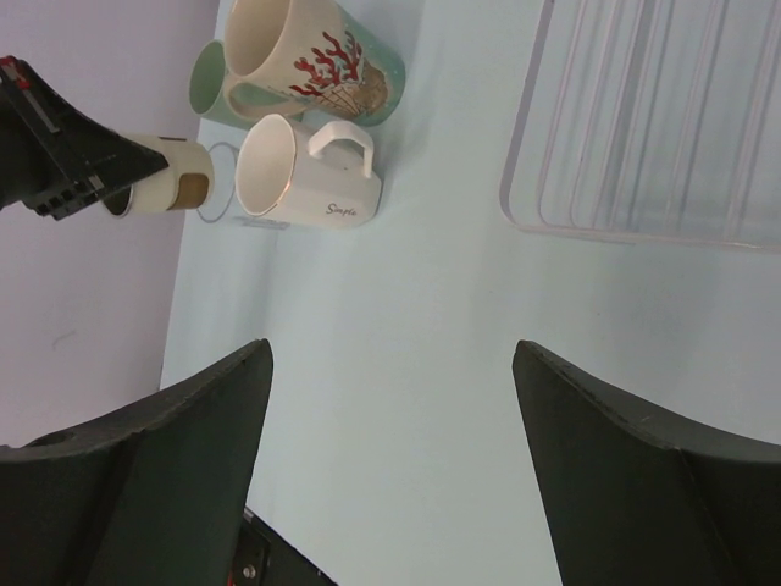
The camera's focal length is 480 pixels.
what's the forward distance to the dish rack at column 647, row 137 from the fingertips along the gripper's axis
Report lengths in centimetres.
18.4 centimetres

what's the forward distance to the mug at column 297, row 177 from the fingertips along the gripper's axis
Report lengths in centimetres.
21.7 centimetres

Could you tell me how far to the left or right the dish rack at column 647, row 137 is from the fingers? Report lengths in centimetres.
right 16.0 centimetres

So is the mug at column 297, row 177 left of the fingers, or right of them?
left

